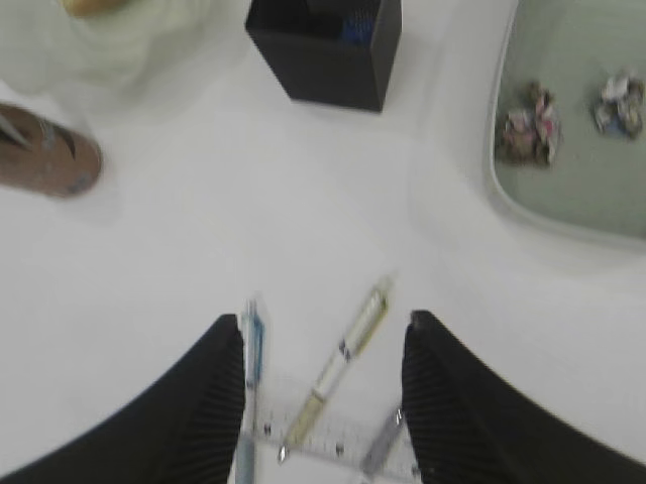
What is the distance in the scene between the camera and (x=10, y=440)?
38.0cm

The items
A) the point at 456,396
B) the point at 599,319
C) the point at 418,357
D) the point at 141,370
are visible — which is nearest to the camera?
the point at 456,396

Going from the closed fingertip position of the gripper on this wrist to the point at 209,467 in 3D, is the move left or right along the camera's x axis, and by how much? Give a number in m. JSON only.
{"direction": "left", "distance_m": 0.019}

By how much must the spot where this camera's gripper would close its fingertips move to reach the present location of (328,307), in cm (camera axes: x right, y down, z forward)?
(0.4, 3.4, 22.8)

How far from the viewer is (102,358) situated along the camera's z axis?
37.5 centimetres

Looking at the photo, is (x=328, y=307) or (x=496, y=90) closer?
(x=496, y=90)

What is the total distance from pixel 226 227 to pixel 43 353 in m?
0.173

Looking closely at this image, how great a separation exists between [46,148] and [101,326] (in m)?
0.136

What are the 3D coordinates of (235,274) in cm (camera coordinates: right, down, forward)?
(-6.6, 3.8, 36.4)

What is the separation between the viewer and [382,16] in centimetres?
27.3

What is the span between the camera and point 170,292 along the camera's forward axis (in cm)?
37.2

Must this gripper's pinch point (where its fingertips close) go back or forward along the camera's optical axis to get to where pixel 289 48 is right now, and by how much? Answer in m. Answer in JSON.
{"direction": "forward", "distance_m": 0.161}

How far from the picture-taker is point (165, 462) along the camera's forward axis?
2.52 inches

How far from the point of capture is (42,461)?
6.4cm

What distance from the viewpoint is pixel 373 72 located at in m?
0.289

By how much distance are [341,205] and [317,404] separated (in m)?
0.138

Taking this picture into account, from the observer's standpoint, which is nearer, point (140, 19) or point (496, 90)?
point (496, 90)

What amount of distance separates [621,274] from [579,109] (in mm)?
113

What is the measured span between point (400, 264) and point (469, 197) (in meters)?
0.067

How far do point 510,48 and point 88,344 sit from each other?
0.371 metres

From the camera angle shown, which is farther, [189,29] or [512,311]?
[189,29]

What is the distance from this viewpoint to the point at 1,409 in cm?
38.5

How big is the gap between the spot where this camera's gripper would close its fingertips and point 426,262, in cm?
23.2

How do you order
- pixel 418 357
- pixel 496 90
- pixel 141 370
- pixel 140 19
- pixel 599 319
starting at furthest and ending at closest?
pixel 140 19, pixel 141 370, pixel 599 319, pixel 496 90, pixel 418 357

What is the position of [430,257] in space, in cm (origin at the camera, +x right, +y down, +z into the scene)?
(7.3, 2.4, 34.2)

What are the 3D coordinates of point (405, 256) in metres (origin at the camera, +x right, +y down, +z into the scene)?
(0.056, 0.024, 0.345)

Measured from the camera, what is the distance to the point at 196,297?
368 mm
